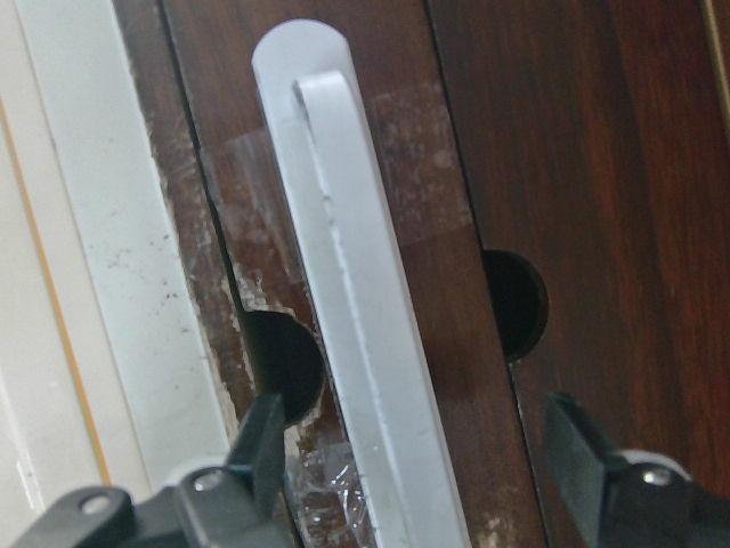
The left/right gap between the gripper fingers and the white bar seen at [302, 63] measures 0.03 metres to the left.
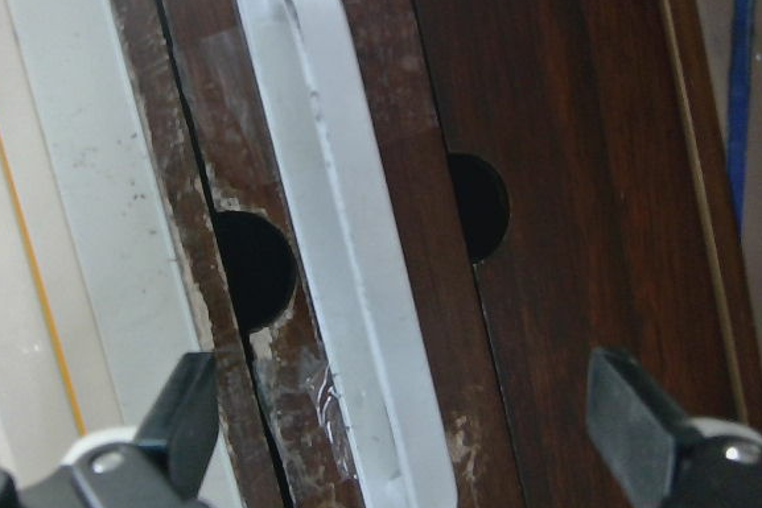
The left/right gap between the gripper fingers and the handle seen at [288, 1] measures 0.03 metres to the left.
